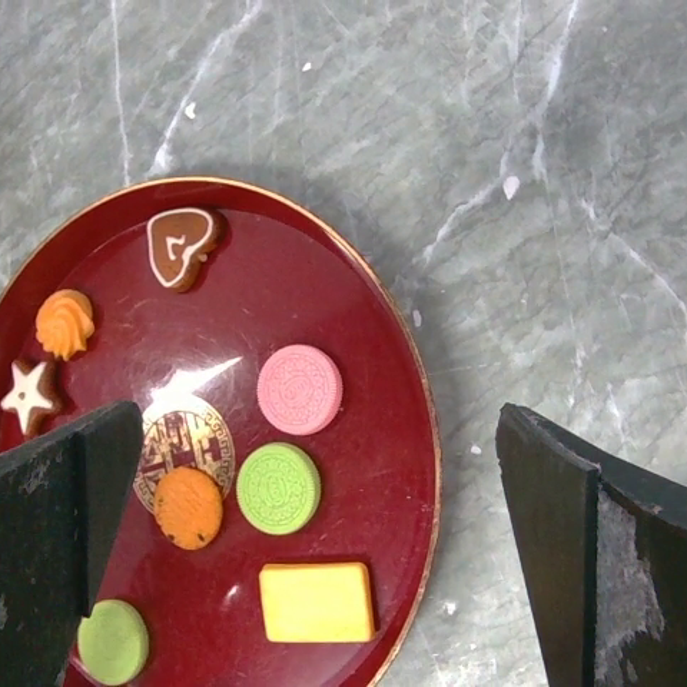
Which way, leftward or rightward in the camera's view, must the heart be slid to knock into the yellow rectangle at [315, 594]?
Answer:
rightward
If a pointer landed on the yellow rectangle when it was meant for the orange round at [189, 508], which direction would correct it, right or left?
Answer:
left
Which side edge of the frame is the heart farthest from: left or right?
Answer:
right
Suppose the image were accidentally flipped left-to-right. On which side of centre would the orange round then be, left or right?
Answer:
right
